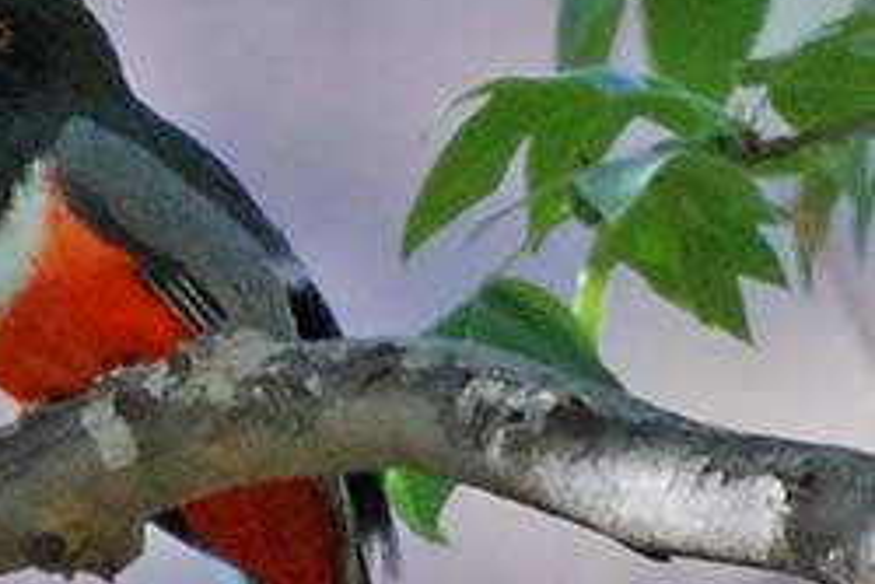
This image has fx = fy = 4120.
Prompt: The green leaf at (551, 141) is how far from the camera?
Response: Around 35.6 inches

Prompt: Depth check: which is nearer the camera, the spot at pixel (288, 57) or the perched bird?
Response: The perched bird

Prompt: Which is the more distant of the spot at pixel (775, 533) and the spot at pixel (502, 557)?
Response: The spot at pixel (502, 557)

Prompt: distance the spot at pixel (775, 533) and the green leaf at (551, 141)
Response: Around 8.7 inches

